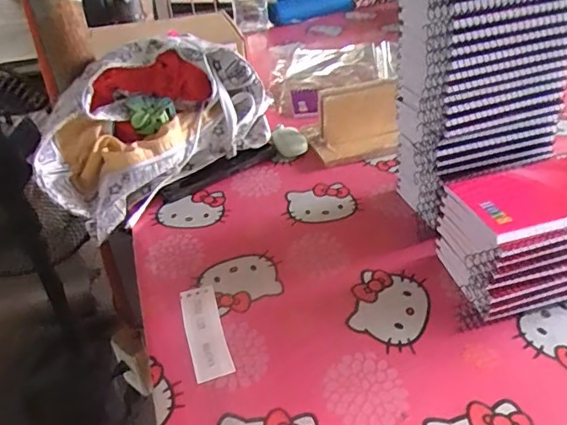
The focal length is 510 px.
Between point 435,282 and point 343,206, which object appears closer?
point 435,282

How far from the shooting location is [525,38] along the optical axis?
0.432m

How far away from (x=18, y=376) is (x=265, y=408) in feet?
4.562

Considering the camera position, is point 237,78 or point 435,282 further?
point 237,78

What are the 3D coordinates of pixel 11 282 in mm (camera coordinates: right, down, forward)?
(-905, 232, 1687)

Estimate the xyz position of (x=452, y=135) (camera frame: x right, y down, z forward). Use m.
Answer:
(0.157, -0.072, 0.470)

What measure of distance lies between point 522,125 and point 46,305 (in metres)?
1.524

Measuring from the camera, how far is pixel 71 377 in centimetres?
140.2

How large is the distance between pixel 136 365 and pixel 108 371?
0.436m

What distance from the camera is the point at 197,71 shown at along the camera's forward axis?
0.653m

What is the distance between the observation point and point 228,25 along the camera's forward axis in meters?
0.872

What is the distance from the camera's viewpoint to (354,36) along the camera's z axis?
3.815 feet

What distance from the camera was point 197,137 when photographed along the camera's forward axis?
2.112 ft

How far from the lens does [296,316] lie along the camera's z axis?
45.5 centimetres

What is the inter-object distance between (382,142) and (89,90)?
1.218 feet

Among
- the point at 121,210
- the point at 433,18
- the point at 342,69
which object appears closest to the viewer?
the point at 433,18

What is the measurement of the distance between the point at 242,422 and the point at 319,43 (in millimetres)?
872

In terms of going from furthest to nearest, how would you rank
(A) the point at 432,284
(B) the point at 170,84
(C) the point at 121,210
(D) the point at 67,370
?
(D) the point at 67,370 > (B) the point at 170,84 > (C) the point at 121,210 > (A) the point at 432,284

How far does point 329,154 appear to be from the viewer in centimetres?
66.9

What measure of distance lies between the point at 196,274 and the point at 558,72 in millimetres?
396

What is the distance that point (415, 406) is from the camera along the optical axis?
37.9 centimetres

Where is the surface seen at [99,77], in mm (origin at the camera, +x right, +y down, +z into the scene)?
(-222, -164, 613)

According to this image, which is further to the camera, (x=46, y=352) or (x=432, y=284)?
(x=46, y=352)
